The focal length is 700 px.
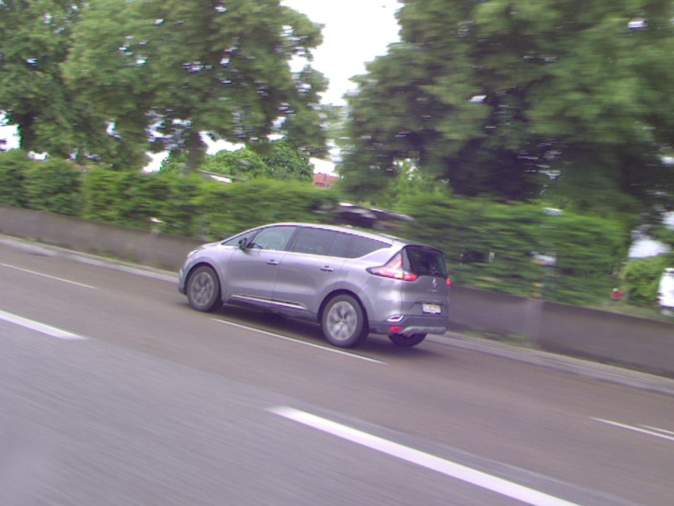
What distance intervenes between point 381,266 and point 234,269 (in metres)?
2.70

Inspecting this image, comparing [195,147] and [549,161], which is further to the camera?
[195,147]

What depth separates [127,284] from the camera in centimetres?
1467

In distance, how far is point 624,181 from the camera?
641 inches

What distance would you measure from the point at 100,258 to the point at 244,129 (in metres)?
5.31

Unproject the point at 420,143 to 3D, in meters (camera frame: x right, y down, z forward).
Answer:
(2.03, -2.53, 16.67)

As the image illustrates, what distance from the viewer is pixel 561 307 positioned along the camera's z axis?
38.7ft

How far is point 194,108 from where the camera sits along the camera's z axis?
20642mm

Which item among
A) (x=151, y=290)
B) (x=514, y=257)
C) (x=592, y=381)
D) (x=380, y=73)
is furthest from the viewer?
(x=380, y=73)

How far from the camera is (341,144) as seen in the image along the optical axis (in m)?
17.3

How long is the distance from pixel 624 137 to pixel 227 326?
945 cm

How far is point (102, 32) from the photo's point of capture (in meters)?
20.3

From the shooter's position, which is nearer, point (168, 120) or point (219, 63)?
point (219, 63)

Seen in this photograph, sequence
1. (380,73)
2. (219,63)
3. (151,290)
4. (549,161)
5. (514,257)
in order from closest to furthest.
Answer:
1. (514,257)
2. (151,290)
3. (380,73)
4. (549,161)
5. (219,63)

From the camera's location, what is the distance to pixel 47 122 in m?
26.5

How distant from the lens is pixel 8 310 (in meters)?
9.12

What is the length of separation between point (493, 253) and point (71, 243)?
39.3 feet

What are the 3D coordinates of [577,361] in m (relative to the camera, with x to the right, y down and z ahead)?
(4.03, 1.74, 11.34)

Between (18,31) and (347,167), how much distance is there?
627 inches

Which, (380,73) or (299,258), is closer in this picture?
(299,258)

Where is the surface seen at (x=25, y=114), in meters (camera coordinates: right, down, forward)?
(-10.85, -4.73, 26.04)

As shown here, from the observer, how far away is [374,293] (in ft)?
31.3

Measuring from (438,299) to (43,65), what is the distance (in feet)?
71.1
